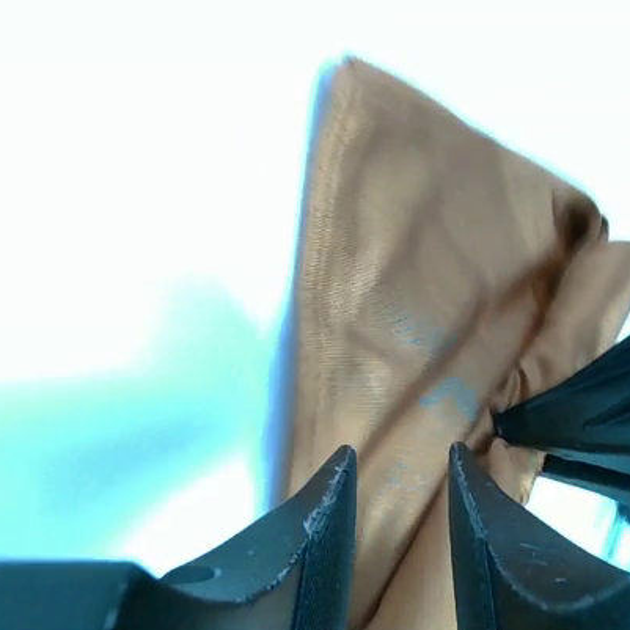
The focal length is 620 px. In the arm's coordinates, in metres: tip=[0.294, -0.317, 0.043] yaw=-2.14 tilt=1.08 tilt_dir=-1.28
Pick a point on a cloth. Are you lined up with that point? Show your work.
Cloth: pixel (462, 278)
Spot straight below the gripper: (302, 436)
Offset right in the image ~ 0.080 m
Offset up in the image ~ 0.044 m
Image right, in the arm's axes = (cos(yaw), sin(yaw)) = (cos(-2.14), sin(-2.14)) = (-0.539, -0.842)
Image up, in the arm's axes = (-sin(yaw), cos(yaw)) = (0.842, -0.539)
Move = offset right * image right + offset up * image up = 0.080 * (-0.539, -0.842) + 0.044 * (0.842, -0.539) = (-0.006, -0.091) m
New position = tip + move = (0.294, -0.317) + (-0.006, -0.091) = (0.288, -0.408) m
Distance to move = sqrt((-0.006)**2 + (-0.091)**2) = 0.091 m
Lined up (within 0.02 m)? 0.091 >= 0.02, so no
